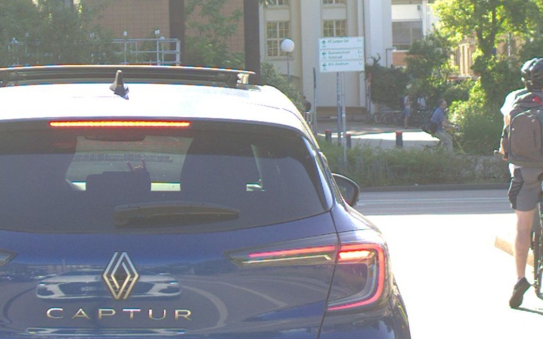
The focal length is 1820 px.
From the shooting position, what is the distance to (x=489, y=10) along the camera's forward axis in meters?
79.5

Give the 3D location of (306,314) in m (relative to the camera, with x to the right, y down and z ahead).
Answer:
(0.09, 0.39, 4.96)

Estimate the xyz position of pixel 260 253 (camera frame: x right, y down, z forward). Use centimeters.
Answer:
(-3, 23, 497)

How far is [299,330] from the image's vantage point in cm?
494

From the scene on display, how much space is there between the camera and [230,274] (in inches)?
194

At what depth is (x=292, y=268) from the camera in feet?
16.4

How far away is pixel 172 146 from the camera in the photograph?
5190 mm

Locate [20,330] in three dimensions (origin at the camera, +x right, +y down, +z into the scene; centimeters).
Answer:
(-67, 43, 486)

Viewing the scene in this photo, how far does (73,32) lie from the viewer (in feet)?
134

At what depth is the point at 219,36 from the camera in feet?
209

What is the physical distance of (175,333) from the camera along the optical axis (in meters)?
4.89

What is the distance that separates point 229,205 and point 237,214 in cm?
7

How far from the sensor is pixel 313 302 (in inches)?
196

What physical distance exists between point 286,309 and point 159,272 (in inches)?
14.1

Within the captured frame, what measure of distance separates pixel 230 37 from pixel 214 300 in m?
62.2
